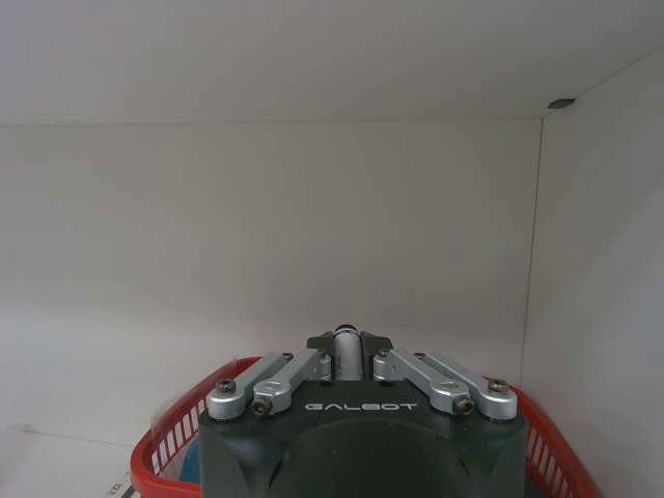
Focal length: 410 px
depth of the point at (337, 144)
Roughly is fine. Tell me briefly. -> 35 centimetres or so.
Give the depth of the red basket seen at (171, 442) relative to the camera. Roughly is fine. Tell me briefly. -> Somewhere near 28 centimetres.
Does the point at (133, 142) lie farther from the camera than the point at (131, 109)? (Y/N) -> Y.
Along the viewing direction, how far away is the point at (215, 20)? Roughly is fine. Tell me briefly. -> About 16 centimetres from the camera.
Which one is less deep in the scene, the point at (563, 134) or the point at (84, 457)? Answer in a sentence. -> It's the point at (563, 134).
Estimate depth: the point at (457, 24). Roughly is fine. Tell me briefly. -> Estimated at 16 centimetres.
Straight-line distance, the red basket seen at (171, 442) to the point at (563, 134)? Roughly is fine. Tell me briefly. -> 34 centimetres or so.
